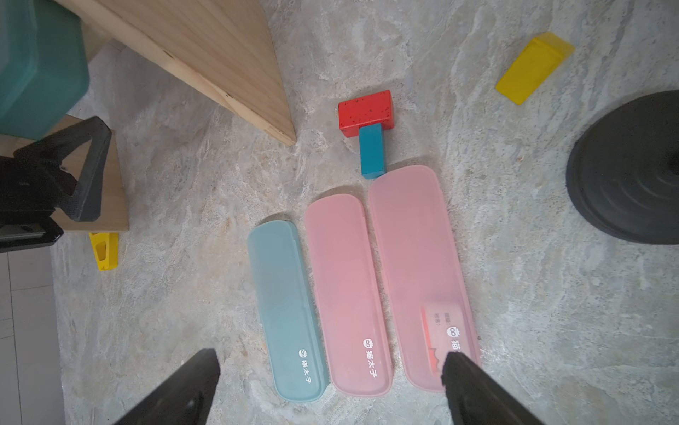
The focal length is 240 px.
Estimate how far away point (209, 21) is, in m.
0.21
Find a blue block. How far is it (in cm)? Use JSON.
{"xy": [373, 169], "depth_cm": 26.3}
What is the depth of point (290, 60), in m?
0.33
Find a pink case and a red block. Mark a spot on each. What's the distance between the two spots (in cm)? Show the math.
Pink case: pixel (345, 282), depth ≈ 29.4 cm
Red block: pixel (364, 111), depth ≈ 26.1 cm
Gap across the image ≈ 18.4 cm
Depth gap = 29.4 - 26.1 = 3.3 cm
Total distance = √(gap across the image² + depth gap²) = √(18.4² + 3.3²) = 18.7 cm
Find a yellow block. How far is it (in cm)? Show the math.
Location: (548, 50)
Opposite edges: (520, 53), (545, 78)
Apparent span = √((545 - 520)² + (78 - 53)²) = 35 px
Physical span ≈ 3.0 cm
Depth = focal length · physical span / apparent span = 240 · 3.0 / 35 = 20.6 cm
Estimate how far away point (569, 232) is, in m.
0.22
